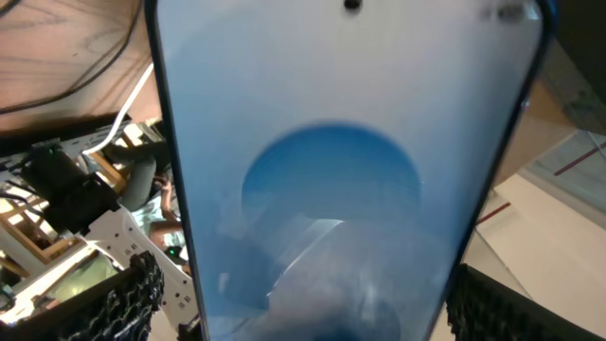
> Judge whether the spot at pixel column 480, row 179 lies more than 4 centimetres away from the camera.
Yep.
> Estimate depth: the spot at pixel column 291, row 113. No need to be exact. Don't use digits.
Six centimetres.
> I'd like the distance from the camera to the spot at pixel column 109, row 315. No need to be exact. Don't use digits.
Seven centimetres.
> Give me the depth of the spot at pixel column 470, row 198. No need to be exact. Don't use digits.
Seven centimetres.
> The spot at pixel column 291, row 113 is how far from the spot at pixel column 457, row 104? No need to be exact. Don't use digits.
Three centimetres.
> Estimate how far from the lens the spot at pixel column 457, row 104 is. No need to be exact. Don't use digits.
Six centimetres.
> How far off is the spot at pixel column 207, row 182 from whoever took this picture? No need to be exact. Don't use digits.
Seven centimetres.
